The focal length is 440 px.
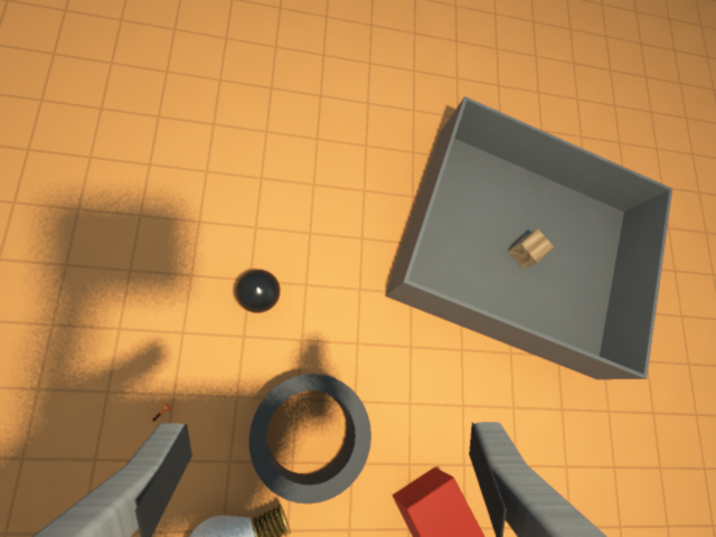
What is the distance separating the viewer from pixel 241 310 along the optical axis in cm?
43.4

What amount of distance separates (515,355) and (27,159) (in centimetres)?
54.0

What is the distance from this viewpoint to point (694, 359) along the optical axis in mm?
517

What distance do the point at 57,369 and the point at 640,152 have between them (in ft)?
2.348

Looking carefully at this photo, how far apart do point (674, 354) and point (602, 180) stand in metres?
0.221

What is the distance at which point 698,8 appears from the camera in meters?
0.675

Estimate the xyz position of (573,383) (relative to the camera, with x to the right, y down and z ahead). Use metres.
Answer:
(0.237, 0.126, 0.481)

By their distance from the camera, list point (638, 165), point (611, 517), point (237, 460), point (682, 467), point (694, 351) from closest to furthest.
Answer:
1. point (237, 460)
2. point (611, 517)
3. point (682, 467)
4. point (694, 351)
5. point (638, 165)

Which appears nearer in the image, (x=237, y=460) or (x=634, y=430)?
(x=237, y=460)

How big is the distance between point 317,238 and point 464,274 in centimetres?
16.8

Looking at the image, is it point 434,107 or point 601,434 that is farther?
point 434,107

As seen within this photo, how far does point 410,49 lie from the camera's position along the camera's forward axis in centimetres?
55.2

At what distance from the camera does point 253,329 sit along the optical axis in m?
0.431

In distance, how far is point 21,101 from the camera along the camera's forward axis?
17.49 inches

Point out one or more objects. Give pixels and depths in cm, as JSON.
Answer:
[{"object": "ball", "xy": [257, 291], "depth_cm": 39.9}, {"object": "bolt", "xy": [165, 407], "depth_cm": 39.3}, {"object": "box", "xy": [436, 507], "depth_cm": 37.5}, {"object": "bin", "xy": [572, 209], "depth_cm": 53.4}, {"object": "block", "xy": [530, 248], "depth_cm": 47.4}]

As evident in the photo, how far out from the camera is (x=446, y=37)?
22.36 inches

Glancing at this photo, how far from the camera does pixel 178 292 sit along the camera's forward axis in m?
0.427

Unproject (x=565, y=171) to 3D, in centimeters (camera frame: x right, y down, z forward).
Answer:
(24.5, -11.4, 51.6)
